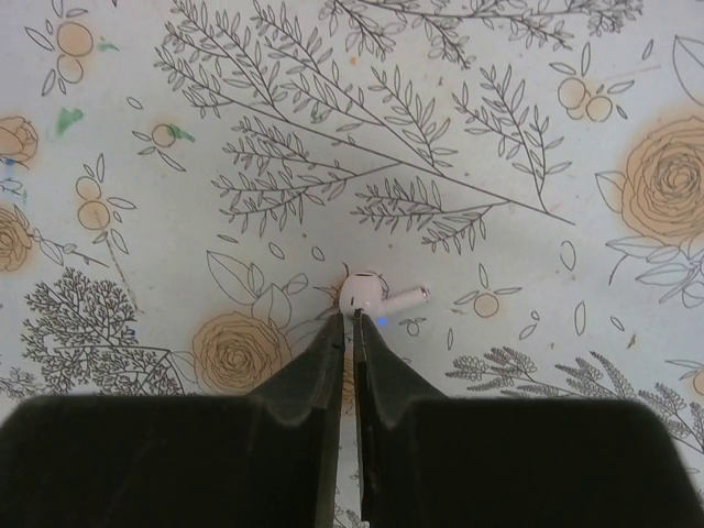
### How deep is the white earbud relative to the fingertips, in the gripper's pointing direction?
To be level with the white earbud, the gripper must still advance 1.5 cm.

